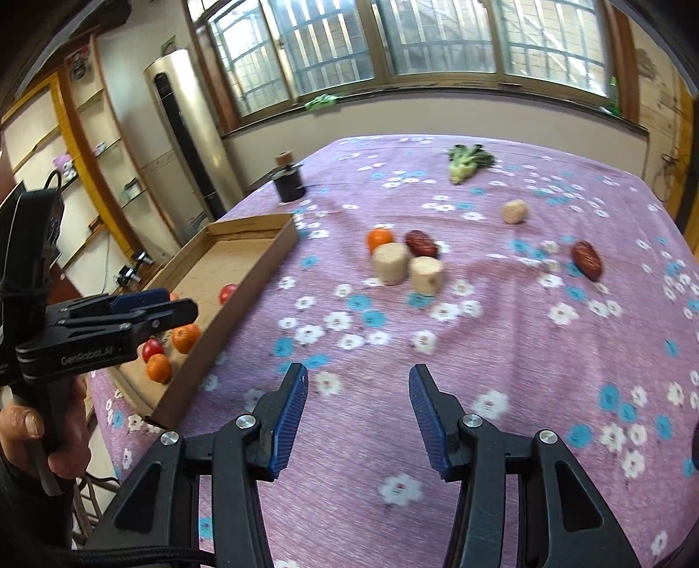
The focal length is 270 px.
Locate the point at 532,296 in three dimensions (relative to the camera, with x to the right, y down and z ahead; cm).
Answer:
(16.5, -0.5, 21.3)

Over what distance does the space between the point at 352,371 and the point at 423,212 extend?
24.1cm

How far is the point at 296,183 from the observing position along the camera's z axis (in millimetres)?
456

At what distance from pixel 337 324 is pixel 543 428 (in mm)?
195

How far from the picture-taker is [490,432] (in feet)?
0.226

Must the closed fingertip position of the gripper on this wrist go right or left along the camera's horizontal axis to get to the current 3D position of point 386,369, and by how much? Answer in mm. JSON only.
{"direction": "right", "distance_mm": 22}

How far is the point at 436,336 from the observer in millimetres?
211

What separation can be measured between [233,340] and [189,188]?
83.23 inches

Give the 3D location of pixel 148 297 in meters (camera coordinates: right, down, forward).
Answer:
(-0.180, -0.003, 0.181)

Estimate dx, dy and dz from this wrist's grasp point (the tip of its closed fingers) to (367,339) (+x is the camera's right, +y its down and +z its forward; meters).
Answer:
(0.008, -0.004, 0.097)

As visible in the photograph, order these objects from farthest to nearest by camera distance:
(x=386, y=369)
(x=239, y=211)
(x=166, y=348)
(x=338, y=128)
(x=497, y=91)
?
(x=338, y=128), (x=497, y=91), (x=239, y=211), (x=166, y=348), (x=386, y=369)

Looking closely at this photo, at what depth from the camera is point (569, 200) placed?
12.04 inches

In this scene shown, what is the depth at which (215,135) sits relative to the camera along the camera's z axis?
1.520 meters

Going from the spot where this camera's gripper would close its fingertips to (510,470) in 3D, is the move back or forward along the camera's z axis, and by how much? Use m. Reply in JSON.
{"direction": "back", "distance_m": 0.067}

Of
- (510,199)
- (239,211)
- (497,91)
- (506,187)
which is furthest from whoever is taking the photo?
(497,91)

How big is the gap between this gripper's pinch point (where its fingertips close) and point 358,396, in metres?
0.072

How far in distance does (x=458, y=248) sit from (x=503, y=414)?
181 mm

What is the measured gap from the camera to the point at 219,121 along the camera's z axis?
1.573 meters

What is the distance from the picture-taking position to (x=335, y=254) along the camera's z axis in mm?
319

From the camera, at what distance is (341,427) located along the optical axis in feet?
0.584

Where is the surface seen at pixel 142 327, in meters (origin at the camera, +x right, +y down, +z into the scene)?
(-0.125, 0.015, 0.120)

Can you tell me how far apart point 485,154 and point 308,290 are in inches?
16.77

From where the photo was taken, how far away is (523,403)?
0.509 feet

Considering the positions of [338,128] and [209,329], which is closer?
[209,329]

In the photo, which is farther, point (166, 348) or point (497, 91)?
point (497, 91)

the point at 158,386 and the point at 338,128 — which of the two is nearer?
the point at 158,386

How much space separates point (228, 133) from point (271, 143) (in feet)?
1.492
